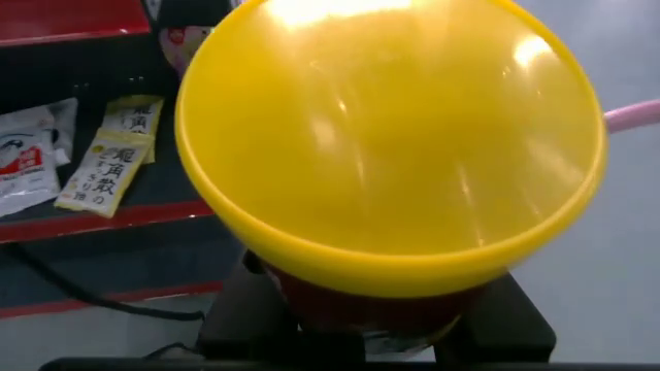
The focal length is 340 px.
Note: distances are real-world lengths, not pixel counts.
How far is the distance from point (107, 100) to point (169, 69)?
7.37 inches

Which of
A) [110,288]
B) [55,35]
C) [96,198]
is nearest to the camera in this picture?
[55,35]

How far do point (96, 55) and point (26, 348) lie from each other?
0.896 metres

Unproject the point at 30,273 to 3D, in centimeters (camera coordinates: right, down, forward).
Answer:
(-89.1, 26.3, 101.3)

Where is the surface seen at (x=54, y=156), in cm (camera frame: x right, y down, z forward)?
(-56.0, -6.1, 69.0)

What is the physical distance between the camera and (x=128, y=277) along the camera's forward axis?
1002 mm

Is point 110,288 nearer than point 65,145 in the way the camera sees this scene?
No

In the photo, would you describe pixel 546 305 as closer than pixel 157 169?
No

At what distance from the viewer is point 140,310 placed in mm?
1021

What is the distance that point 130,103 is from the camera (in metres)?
0.771

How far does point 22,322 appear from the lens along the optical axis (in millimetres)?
1016

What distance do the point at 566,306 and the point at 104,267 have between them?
1.419 meters

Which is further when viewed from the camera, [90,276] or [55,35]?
[90,276]

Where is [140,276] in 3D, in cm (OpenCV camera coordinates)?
(-55.5, 27.1, 100.3)

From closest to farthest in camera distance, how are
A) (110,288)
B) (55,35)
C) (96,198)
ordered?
(55,35)
(96,198)
(110,288)

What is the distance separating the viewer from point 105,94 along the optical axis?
2.551 ft

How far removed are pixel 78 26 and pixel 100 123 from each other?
1.702 ft

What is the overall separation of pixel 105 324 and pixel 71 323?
0.103 metres

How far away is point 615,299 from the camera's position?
41.22 inches

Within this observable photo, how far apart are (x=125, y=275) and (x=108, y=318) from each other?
149 millimetres

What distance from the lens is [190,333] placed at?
3.280 feet

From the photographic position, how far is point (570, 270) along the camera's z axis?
1.090m

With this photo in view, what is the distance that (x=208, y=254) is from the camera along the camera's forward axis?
102.7cm
